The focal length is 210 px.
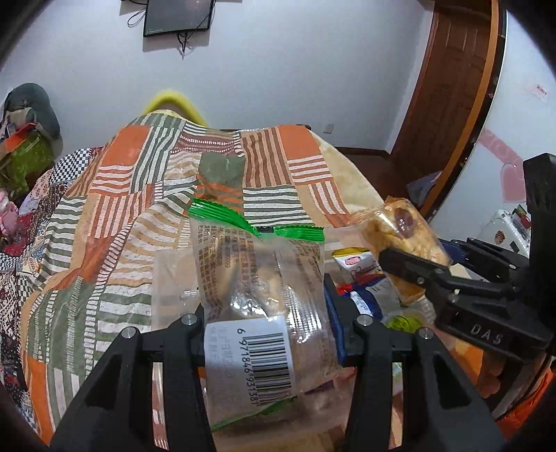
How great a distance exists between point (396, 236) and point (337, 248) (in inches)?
3.74

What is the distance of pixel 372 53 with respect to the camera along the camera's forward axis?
48.12 inches

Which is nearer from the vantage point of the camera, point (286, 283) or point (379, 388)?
point (379, 388)

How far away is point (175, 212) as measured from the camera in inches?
13.95

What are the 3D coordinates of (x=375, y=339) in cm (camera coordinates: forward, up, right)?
(6.4, -4.2, 3.5)

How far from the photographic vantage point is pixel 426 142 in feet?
5.080

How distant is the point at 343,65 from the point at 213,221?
5.877ft

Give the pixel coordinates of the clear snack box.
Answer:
(170, 278)

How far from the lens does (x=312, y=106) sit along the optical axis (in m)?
1.496

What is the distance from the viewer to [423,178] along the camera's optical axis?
143.1cm

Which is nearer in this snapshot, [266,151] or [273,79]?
[266,151]

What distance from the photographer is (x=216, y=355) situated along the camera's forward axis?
0.213 ft

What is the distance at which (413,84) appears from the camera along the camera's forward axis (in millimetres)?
1473

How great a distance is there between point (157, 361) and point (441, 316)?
0.437 feet

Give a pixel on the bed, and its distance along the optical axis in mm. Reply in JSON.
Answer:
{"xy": [122, 209], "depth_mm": 378}

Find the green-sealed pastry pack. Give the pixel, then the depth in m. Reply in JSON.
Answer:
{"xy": [257, 285], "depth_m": 0.077}

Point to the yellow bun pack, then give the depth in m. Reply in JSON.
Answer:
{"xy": [403, 236], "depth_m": 0.137}

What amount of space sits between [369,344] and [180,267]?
0.506 feet

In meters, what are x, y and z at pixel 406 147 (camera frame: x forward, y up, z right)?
(1.818, 0.798, 1.312)

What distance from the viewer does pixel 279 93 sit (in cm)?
132.7

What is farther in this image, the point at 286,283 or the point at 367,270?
the point at 367,270
